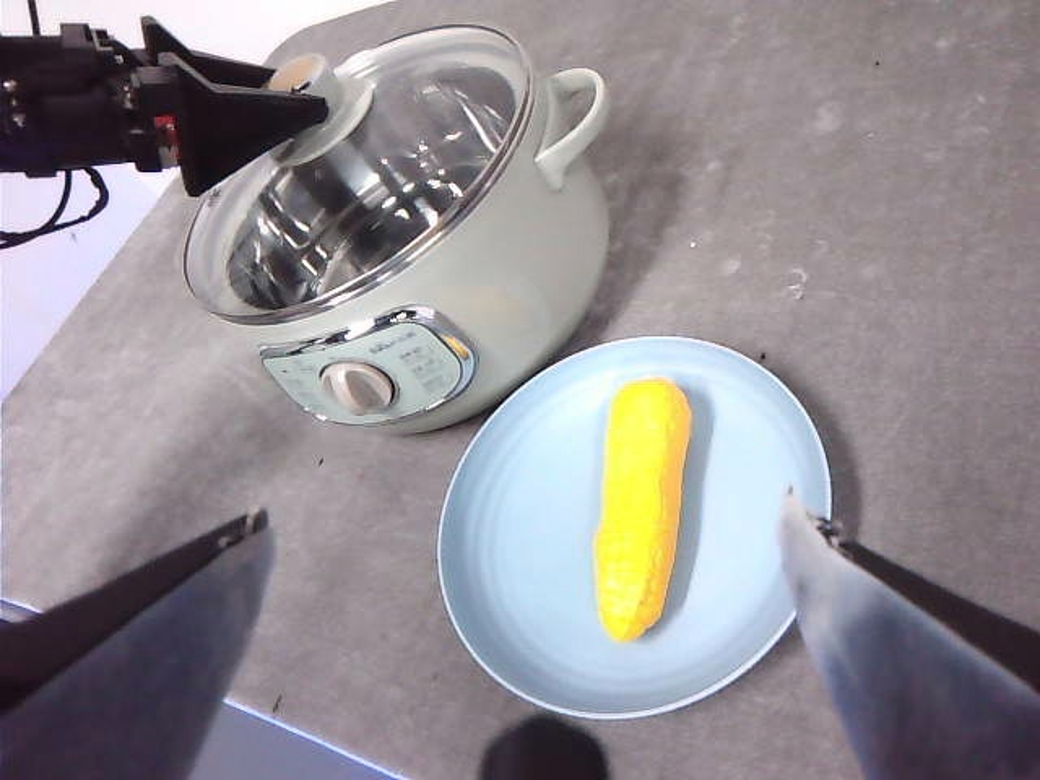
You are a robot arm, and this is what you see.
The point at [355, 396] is 3.1 inches above the work surface.
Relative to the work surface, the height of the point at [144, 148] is 8.6 inches.
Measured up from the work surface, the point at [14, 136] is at 10.0 inches.
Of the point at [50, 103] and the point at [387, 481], the point at [387, 481] is lower.
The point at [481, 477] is 0.6 inches above the work surface.
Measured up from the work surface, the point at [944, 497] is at 0.0 inches.
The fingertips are 8.8 inches off the work surface.
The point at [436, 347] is 3.3 inches above the work surface.
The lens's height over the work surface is 13.2 inches.
